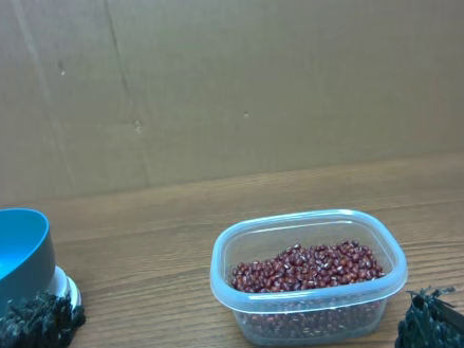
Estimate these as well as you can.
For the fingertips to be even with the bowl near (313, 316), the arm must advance 12.8cm.
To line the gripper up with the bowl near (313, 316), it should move 5.5cm right and 12.9cm down.
